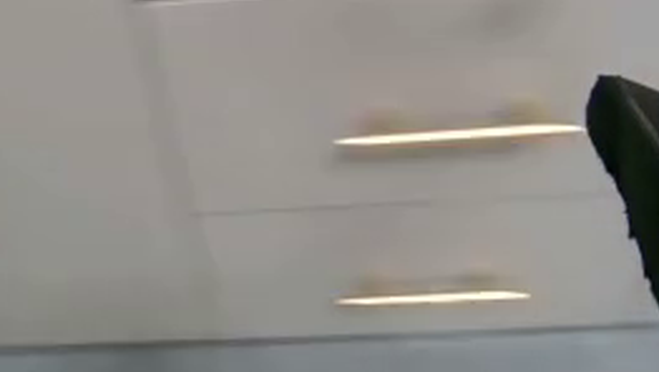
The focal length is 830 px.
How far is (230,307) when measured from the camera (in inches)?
31.42

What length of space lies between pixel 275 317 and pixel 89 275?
0.612ft

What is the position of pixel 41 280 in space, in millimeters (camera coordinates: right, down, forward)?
(-262, 85, 735)

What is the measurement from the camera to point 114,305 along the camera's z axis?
0.781 metres

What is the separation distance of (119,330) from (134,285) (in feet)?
0.287

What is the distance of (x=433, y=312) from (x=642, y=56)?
0.346 metres

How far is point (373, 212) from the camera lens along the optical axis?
689 millimetres

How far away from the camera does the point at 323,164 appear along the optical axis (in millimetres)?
636

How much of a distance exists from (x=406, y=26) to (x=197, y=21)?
13.3cm

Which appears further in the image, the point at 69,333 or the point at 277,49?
the point at 69,333

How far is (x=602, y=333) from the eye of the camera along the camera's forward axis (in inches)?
37.18

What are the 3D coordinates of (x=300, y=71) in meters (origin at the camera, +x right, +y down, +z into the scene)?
(-0.021, -0.078, 0.555)

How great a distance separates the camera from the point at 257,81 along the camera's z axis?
1.831ft

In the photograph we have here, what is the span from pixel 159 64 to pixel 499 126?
248 millimetres

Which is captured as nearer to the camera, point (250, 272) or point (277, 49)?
point (277, 49)

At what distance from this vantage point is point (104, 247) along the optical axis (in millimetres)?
702

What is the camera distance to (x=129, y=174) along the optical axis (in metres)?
0.626

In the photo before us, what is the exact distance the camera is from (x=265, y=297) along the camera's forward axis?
785mm

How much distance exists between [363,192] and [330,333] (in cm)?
23.2

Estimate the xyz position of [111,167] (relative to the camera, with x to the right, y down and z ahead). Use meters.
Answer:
(-0.167, -0.015, 0.619)

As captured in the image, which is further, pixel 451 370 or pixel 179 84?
pixel 451 370
